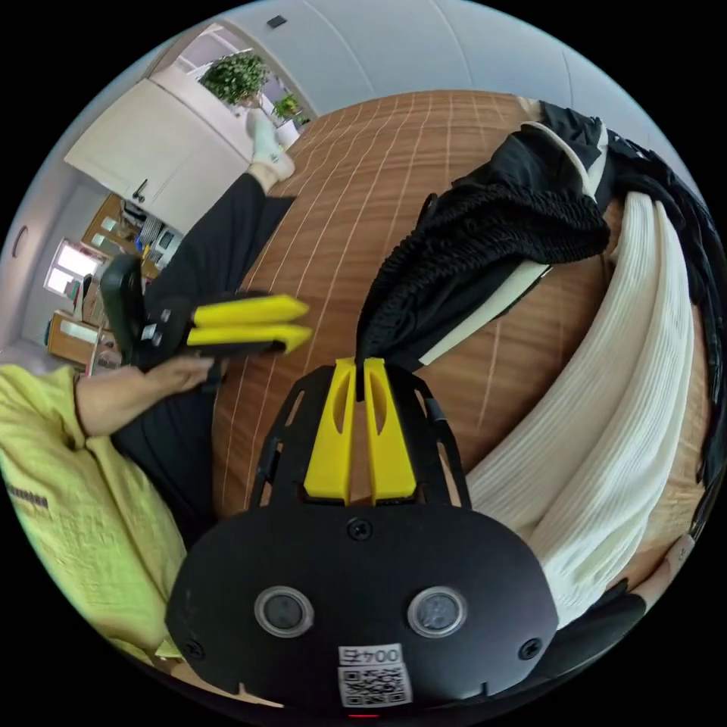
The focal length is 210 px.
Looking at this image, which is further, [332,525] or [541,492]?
[541,492]

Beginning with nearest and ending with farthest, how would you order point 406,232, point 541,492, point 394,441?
point 394,441 → point 541,492 → point 406,232

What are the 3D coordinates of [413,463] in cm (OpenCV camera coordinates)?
(1.6, 3.1, 6.7)

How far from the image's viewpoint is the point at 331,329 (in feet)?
0.710

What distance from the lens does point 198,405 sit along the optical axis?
298 millimetres

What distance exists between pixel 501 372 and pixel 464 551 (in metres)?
0.140

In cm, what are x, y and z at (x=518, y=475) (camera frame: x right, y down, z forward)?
(11.5, 7.9, 12.5)

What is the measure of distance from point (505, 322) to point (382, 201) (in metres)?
0.215

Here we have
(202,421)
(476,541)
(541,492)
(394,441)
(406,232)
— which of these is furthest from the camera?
(202,421)

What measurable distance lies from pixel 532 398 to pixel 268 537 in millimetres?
179

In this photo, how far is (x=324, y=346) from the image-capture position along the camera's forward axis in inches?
8.56

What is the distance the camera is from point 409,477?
0.063 m

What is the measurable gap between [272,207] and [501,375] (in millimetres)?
481

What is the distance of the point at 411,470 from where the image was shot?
0.213 feet

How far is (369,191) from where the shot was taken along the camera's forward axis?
23.8cm

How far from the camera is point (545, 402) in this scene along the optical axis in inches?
4.89

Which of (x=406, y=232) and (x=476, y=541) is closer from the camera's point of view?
(x=476, y=541)

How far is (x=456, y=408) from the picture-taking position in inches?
6.10

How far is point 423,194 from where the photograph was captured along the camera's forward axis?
0.205 m

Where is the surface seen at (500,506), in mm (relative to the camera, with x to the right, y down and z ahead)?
(103, 103, 123)

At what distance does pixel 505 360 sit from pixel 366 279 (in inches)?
6.00

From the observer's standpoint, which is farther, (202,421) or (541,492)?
(202,421)

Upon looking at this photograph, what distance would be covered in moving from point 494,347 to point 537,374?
0.041m
